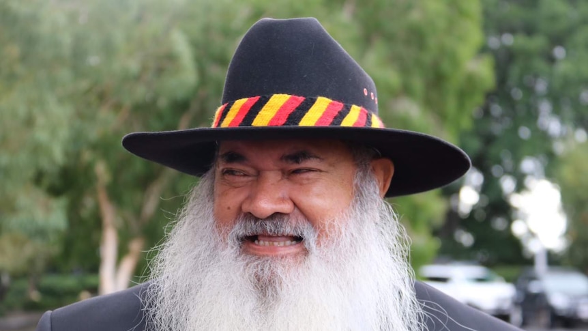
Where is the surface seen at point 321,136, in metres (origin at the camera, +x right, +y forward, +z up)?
(0.09, 2.21, 0.09)

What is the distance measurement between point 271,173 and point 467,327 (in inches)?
34.8

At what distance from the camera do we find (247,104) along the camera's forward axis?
2246 mm

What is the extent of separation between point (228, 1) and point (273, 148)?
8095mm

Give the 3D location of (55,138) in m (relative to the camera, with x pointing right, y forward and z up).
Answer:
(-2.64, 7.89, 0.30)

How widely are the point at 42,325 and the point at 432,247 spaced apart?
9553 mm

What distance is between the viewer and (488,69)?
42.3 feet

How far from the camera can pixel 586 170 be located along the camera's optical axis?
22297 mm

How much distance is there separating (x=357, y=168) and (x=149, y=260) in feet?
3.55

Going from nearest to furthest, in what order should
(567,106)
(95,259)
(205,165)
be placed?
(205,165), (95,259), (567,106)

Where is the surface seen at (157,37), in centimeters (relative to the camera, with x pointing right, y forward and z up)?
(-180, 941, 168)

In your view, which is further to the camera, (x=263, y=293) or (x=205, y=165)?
(x=205, y=165)

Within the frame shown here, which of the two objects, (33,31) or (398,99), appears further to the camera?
(398,99)

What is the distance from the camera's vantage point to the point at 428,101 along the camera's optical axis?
488 inches

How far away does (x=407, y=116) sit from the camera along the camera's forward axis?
10469 millimetres

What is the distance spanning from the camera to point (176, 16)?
987cm

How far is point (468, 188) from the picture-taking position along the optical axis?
31125mm

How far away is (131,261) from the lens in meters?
11.4

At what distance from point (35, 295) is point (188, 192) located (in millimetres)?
25288

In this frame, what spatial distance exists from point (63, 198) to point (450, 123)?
21.9 feet

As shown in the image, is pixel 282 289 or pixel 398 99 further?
pixel 398 99

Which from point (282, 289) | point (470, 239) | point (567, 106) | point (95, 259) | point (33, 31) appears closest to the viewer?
point (282, 289)

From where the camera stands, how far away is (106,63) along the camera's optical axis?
880 cm
